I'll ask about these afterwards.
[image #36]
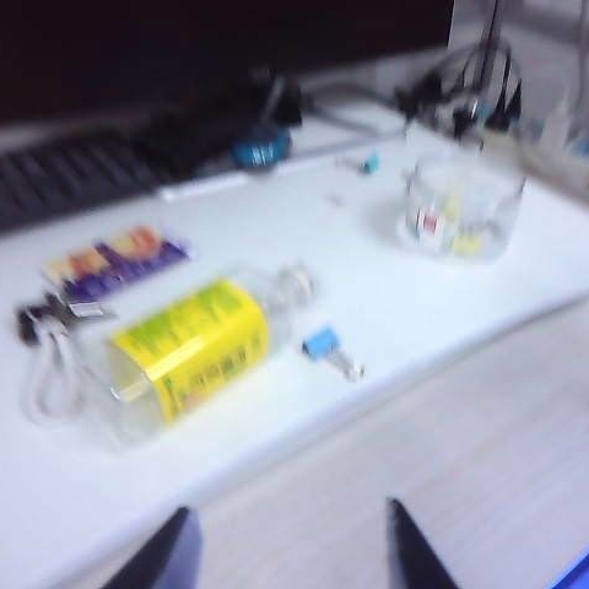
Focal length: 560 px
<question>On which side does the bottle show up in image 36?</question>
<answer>left</answer>
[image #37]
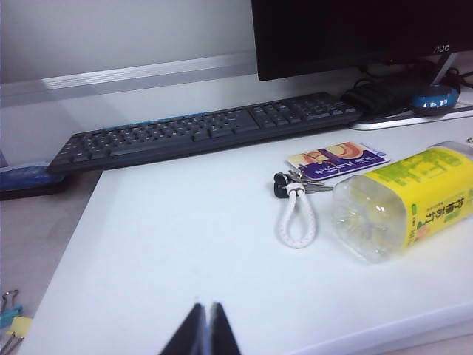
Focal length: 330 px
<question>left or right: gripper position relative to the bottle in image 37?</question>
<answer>left</answer>
